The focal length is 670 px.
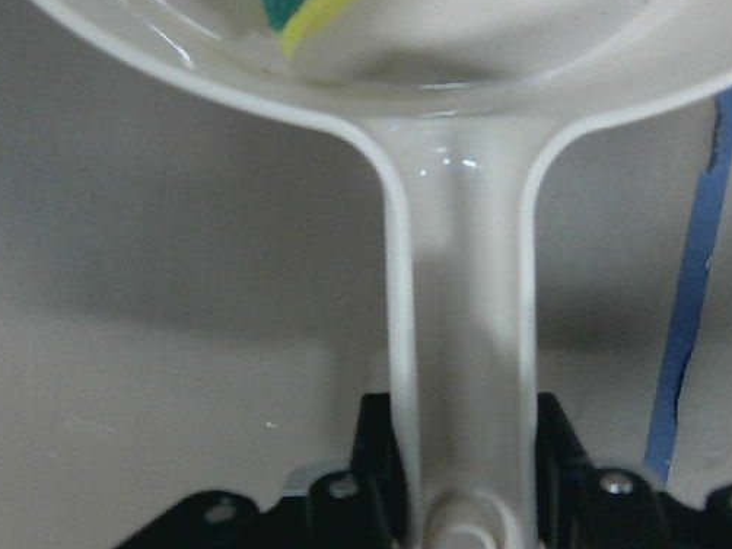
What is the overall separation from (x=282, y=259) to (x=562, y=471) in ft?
0.373

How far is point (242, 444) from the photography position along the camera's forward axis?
210mm

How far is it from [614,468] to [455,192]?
6.4 centimetres

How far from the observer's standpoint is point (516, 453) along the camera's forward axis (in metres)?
0.137

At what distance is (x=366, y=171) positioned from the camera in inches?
8.03

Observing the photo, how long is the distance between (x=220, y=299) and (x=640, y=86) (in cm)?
12.9

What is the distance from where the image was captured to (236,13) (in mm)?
175

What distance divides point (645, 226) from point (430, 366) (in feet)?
0.350

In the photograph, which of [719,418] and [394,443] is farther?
[719,418]

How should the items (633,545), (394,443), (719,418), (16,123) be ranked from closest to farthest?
(633,545)
(394,443)
(16,123)
(719,418)

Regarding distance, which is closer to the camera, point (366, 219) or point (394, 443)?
point (394, 443)

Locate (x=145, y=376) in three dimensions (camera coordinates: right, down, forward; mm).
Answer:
(-66, 31, 206)

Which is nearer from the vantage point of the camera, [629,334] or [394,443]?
[394,443]

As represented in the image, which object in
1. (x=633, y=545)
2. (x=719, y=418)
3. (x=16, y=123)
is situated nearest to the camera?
(x=633, y=545)

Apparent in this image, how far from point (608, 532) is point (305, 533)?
4.6 cm

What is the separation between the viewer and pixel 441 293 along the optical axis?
143 mm

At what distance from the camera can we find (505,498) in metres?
0.138

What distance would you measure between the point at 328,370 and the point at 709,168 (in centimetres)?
13.6

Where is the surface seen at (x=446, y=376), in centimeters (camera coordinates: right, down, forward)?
(1.7, 2.2, 14.3)

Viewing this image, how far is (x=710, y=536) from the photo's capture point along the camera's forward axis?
0.100 metres

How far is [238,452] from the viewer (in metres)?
0.210

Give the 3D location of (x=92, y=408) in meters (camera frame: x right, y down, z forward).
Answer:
(-0.082, 0.040, 0.206)

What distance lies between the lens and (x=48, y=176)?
199mm
